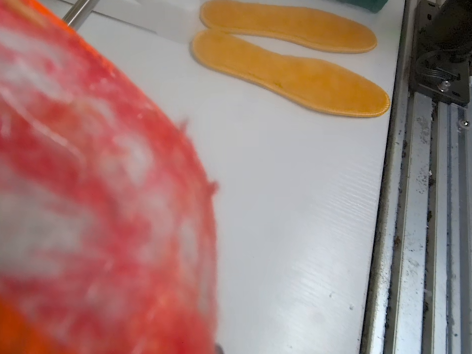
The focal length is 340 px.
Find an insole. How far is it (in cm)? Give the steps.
Position in the image: (312, 81)
Edges: (192, 42), (387, 108)
Apparent span = √((387 − 192)² + (108 − 42)²) = 206 px
True span ≈ 23.8 cm
Depth = focal length × true span ÷ apparent span = 340 × 23.8 ÷ 206 = 39.3 cm
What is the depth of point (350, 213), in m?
0.314
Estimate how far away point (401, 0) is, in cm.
51.7
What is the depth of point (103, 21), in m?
0.401
